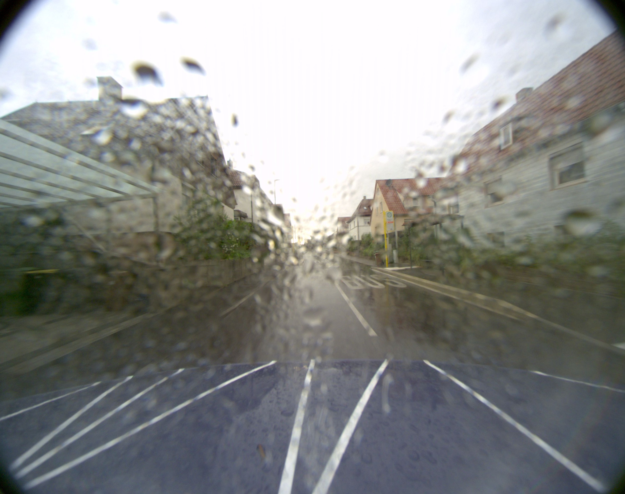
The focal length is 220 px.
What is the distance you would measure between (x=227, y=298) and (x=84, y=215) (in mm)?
6408

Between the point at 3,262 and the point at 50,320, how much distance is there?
2.19 meters

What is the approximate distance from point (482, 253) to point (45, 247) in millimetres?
16371

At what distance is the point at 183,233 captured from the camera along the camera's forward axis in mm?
8299

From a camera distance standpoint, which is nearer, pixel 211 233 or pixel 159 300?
pixel 159 300

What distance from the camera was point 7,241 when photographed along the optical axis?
21.3 feet

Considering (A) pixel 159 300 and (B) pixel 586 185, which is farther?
(B) pixel 586 185

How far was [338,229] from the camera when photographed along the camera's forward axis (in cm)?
7328

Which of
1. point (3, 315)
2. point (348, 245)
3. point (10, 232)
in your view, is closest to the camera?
point (3, 315)

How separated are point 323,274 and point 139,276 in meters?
9.43

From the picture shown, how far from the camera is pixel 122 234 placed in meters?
8.17

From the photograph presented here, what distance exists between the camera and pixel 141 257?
8.28 m

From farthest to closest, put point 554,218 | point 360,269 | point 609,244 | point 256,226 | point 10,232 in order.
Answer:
point 360,269 > point 256,226 > point 554,218 > point 10,232 > point 609,244

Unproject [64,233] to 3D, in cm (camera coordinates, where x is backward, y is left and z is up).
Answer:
(-814, 926, 58)

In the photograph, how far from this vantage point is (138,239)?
8.27 meters

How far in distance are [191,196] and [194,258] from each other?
367 centimetres

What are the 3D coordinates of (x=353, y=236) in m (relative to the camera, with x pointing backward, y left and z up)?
(-46.12, -8.38, 2.75)

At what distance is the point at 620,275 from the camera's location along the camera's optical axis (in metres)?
4.89

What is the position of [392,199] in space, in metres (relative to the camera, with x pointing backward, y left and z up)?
(-24.66, -8.88, 5.59)

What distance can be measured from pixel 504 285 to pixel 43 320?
1294cm

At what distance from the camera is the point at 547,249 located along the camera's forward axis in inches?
279

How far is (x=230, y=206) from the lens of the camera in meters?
15.8

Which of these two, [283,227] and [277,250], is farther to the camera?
[283,227]
